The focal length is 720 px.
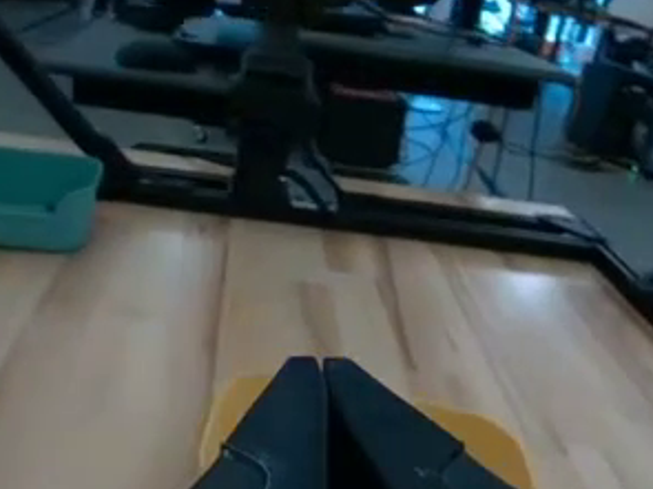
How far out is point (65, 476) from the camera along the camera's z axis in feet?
1.19

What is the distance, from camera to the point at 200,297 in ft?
1.87

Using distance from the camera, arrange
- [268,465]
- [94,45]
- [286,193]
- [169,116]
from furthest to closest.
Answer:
1. [94,45]
2. [169,116]
3. [286,193]
4. [268,465]

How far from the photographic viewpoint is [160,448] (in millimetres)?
399

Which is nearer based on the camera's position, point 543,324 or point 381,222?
point 543,324

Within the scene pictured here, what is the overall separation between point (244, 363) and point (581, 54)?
5293 mm

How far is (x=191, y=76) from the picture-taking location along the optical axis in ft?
3.37

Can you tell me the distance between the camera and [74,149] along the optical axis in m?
0.81

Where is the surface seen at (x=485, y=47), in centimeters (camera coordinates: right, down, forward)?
(25.2, -31.8, 120.9)

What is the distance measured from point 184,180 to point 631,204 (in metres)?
3.84

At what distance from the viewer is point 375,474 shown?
7.1cm

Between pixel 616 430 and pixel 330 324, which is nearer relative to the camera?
pixel 616 430

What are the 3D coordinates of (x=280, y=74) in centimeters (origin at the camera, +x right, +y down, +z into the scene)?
(-4.7, -16.3, 69.4)

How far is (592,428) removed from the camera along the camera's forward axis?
0.51 m

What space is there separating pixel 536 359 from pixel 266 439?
538 mm

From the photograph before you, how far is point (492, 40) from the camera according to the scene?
1.27m

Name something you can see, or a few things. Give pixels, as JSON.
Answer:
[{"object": "yellow tray", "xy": [483, 452]}]

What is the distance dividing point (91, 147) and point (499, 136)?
86.4cm
